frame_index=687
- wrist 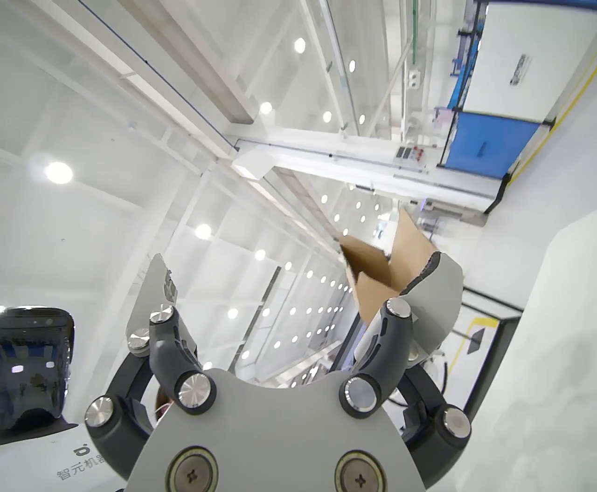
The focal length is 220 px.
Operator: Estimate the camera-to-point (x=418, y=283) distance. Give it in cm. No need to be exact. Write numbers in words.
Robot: Nine centimetres.
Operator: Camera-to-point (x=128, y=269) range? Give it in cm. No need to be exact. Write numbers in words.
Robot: Two hundred eighty-eight centimetres.
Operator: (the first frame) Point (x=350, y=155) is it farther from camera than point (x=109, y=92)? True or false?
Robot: True.
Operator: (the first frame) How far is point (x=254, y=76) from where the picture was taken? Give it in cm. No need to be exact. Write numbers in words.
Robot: Three hundred twenty centimetres.
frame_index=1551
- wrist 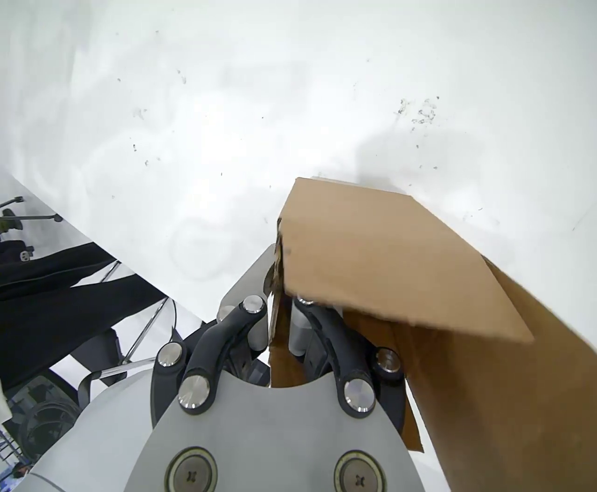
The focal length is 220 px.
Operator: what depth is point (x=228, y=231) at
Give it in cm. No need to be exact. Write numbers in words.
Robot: Twenty-two centimetres.
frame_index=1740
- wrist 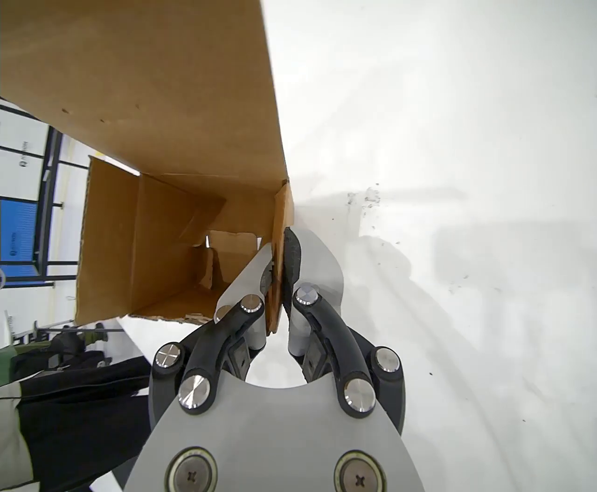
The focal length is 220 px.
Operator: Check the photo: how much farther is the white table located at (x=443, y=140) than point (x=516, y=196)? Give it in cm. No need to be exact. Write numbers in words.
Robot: Two centimetres.
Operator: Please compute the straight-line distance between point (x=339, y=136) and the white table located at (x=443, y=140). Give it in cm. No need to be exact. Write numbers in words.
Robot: Seven centimetres.
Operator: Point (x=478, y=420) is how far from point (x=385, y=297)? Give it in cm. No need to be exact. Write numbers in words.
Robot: Eight centimetres.
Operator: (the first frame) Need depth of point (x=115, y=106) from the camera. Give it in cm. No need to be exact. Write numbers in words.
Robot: Two hundred thirty-six centimetres.
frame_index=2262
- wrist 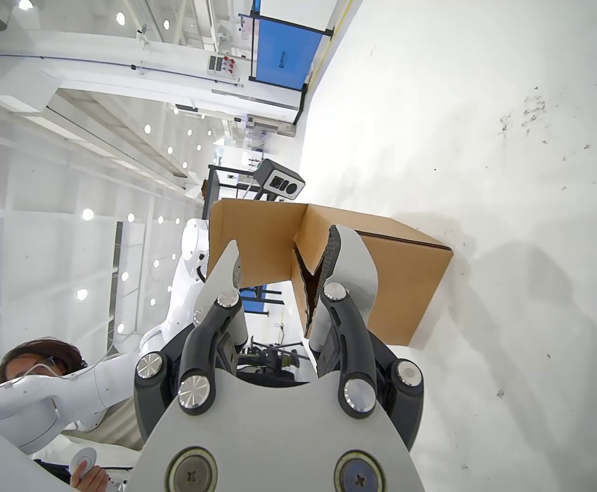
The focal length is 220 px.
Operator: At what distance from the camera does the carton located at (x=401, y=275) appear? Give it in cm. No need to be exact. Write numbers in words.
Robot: Fourteen centimetres.
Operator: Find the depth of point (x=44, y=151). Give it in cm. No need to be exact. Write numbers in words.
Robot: Two hundred ninety-two centimetres.
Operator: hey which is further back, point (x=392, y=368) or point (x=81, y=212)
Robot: Point (x=81, y=212).
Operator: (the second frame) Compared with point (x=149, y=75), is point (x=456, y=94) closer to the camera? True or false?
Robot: True.
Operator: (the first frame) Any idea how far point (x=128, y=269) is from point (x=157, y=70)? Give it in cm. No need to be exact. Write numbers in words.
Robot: Two hundred thirty-eight centimetres.
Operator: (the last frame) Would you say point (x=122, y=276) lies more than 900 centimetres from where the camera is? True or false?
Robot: False.
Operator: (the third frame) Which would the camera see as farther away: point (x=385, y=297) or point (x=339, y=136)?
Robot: Point (x=339, y=136).
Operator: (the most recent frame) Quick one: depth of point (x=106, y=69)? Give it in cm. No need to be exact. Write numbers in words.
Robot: Two hundred ninety-four centimetres.
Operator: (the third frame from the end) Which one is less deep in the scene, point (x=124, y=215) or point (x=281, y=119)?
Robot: Point (x=281, y=119).
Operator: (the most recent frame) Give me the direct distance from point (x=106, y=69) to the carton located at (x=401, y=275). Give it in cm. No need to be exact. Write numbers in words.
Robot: Four hundred forty-three centimetres.
